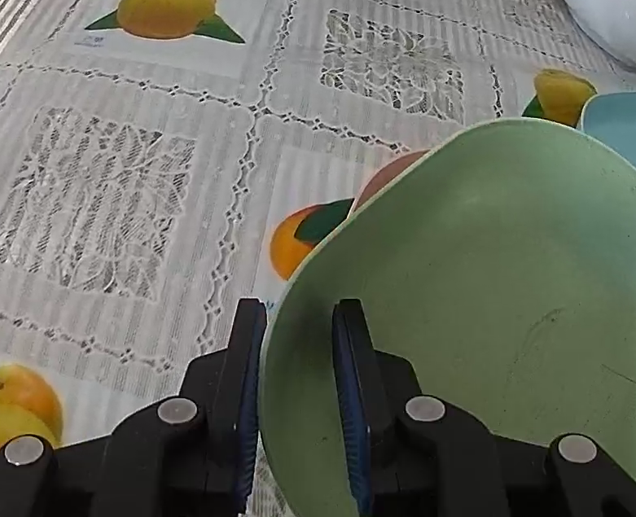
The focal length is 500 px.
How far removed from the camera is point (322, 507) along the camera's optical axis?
10.8 cm

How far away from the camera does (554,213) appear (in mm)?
154

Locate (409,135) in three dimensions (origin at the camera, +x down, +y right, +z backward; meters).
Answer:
(-0.060, 0.045, -0.239)

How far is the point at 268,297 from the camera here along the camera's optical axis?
19.4 cm

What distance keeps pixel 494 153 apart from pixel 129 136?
154mm

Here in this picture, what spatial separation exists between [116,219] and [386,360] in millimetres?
138

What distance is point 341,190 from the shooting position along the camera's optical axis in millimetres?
219

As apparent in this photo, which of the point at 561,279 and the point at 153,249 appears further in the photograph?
the point at 153,249

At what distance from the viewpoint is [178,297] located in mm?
186

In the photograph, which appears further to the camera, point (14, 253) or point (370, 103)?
point (370, 103)

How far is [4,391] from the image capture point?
0.507 feet

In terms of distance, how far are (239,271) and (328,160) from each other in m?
0.07

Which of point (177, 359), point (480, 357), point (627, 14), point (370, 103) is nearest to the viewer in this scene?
point (480, 357)

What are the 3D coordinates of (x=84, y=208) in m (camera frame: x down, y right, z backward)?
(-0.019, -0.096, -0.191)

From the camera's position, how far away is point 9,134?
0.639ft

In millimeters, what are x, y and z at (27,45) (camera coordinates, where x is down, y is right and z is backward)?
(-110, -156, -218)

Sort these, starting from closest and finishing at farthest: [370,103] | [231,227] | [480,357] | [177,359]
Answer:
[480,357], [177,359], [231,227], [370,103]

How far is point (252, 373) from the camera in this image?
0.09 m

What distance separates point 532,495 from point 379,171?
0.17 meters

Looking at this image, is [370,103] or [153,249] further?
[370,103]

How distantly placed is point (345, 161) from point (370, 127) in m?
0.03

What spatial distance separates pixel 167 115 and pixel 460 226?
14.4 centimetres

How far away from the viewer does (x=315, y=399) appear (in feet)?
0.41
